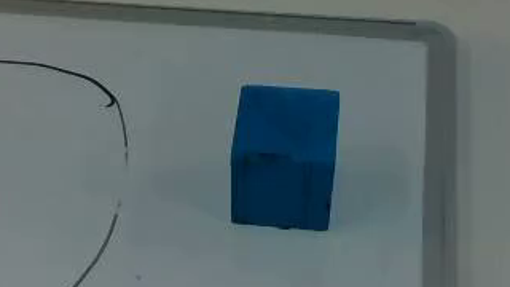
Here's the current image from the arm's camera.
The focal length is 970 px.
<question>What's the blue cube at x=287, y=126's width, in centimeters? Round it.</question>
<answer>5 centimeters</answer>
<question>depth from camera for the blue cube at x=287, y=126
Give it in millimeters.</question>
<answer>457 millimeters</answer>
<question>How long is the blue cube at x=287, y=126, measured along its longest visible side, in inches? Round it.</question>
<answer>3 inches</answer>
